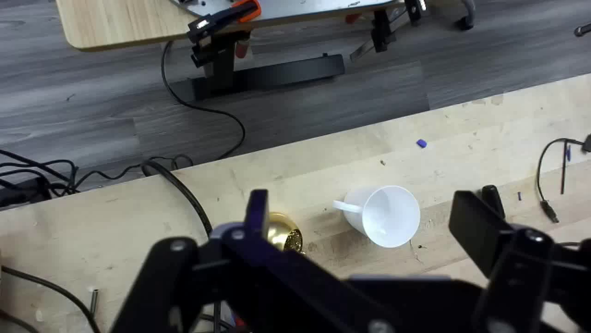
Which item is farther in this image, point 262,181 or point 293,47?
point 293,47

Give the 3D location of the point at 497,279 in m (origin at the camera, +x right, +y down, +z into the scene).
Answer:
(0.052, 0.029, 0.087)

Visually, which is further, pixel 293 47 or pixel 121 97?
pixel 293 47

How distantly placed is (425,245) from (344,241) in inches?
4.86

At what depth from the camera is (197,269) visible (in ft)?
0.351

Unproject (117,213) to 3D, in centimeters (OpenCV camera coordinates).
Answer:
(-22.3, 5.7, 42.0)

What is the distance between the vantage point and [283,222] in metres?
0.410

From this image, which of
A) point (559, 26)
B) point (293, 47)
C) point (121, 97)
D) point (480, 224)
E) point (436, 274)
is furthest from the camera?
point (559, 26)

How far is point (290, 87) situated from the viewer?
1.299 meters

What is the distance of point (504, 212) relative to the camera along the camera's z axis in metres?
0.497

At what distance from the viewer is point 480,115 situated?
0.514 meters

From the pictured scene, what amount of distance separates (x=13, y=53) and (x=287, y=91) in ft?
2.968

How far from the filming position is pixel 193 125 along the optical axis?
3.983ft

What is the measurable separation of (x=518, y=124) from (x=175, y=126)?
3.382 ft

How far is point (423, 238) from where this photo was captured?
491 mm

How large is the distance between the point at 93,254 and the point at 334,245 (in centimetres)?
30.7

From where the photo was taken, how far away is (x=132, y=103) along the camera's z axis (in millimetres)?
1172

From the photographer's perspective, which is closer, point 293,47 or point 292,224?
point 292,224

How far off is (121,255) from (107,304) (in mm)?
62

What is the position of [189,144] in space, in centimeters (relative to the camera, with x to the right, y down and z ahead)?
(-38.4, -8.2, 121.2)

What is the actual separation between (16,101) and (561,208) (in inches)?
57.84

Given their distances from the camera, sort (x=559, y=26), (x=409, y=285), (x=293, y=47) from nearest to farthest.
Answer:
(x=409, y=285) → (x=293, y=47) → (x=559, y=26)

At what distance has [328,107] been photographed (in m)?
1.331
